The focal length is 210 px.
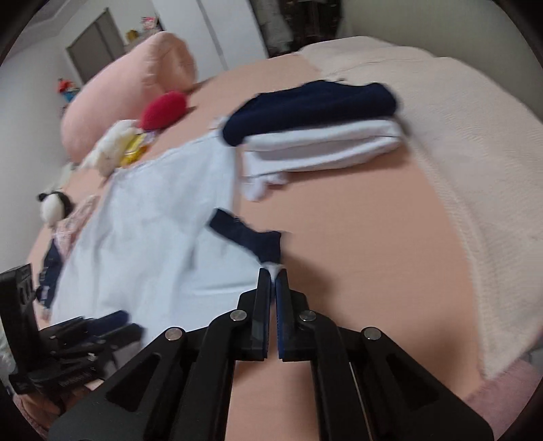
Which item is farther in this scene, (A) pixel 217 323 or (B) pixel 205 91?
(B) pixel 205 91

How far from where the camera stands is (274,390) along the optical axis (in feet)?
0.457

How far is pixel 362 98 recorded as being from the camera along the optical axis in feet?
0.676

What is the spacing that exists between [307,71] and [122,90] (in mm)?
775

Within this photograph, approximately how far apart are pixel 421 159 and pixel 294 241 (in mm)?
210

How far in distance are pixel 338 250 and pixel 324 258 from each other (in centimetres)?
1.6

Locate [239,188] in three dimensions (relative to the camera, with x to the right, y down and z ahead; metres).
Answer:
(-0.039, -0.049, 0.297)

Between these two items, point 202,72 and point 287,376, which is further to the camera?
point 202,72

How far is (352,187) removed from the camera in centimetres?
24.2

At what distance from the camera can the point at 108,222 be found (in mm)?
337

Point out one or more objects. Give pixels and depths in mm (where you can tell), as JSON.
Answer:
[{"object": "bed", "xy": [367, 257], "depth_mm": 189}, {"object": "sleeve", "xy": [251, 237]}]

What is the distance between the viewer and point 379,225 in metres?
0.203

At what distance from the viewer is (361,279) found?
0.179m

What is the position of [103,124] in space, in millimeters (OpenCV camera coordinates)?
(-781, -470, 690)

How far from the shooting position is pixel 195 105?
0.636 m

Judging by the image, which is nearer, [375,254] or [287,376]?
[287,376]

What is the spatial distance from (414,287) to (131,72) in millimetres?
1101

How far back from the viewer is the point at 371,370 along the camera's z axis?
0.169ft
